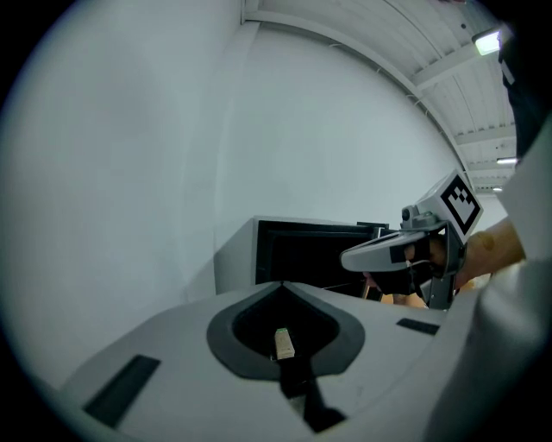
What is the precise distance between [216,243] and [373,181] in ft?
3.407

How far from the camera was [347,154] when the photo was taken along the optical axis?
2.314 ft

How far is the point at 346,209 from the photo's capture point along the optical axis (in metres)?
0.728

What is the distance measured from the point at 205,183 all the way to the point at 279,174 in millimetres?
346

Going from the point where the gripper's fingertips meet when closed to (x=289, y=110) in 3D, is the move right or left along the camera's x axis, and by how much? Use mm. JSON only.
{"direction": "right", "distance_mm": 55}

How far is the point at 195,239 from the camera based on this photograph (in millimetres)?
512

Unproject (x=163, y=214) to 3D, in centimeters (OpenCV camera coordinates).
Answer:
(-44.1, -1.8, 40.4)

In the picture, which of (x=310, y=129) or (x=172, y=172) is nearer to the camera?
(x=172, y=172)

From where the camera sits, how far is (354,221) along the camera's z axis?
0.750 meters

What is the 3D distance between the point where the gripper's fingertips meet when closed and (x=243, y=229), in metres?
0.537

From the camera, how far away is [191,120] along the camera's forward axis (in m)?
0.436

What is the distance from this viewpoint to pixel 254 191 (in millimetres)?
613

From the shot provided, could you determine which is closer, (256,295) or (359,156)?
(256,295)

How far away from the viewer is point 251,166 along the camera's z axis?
1.963ft

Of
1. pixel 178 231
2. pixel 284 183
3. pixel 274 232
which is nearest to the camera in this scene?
pixel 274 232

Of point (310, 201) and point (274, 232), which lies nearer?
point (274, 232)

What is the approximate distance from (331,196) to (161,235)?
0.830 meters

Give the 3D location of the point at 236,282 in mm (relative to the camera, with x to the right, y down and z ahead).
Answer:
(-220, 337, 632)

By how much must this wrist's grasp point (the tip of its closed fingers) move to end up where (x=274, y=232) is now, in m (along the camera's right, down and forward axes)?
(-0.016, -0.023, 0.179)

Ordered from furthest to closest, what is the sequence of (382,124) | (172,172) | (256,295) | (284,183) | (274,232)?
1. (382,124)
2. (284,183)
3. (172,172)
4. (274,232)
5. (256,295)

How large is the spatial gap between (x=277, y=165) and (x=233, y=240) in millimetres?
432

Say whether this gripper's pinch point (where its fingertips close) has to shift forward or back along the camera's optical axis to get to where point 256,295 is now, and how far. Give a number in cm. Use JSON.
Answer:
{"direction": "back", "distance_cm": 2.9}

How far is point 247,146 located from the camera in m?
0.585

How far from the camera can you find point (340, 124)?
0.685 metres

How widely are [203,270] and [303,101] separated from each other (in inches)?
42.41

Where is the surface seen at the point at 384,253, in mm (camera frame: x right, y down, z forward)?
(120, 39, 121)

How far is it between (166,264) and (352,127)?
1.282 m
